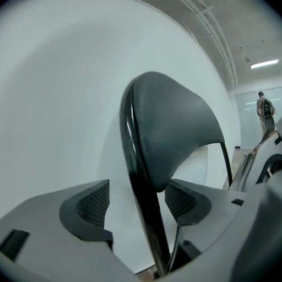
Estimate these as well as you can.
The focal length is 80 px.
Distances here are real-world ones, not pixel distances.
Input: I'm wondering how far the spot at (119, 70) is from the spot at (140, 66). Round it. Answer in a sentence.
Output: It's about 7 centimetres.
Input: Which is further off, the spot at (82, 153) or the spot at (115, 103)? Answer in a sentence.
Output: The spot at (115, 103) is more distant.
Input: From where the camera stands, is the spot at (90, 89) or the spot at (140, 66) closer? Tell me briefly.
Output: The spot at (90, 89), by the look of it.
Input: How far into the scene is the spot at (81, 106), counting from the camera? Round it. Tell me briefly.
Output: About 13 centimetres from the camera.
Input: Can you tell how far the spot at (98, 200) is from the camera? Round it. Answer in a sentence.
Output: It's about 6 centimetres away.
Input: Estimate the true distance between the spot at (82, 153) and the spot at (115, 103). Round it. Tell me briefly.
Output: Around 12 centimetres.
